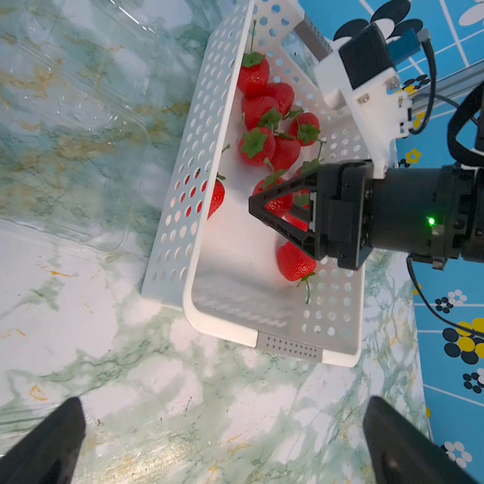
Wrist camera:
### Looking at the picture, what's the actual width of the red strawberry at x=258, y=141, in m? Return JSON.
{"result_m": 0.035}

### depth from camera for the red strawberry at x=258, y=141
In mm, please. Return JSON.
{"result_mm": 294}

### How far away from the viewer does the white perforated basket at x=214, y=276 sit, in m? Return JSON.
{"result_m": 0.287}

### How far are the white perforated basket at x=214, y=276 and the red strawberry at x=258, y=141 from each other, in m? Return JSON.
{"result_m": 0.133}

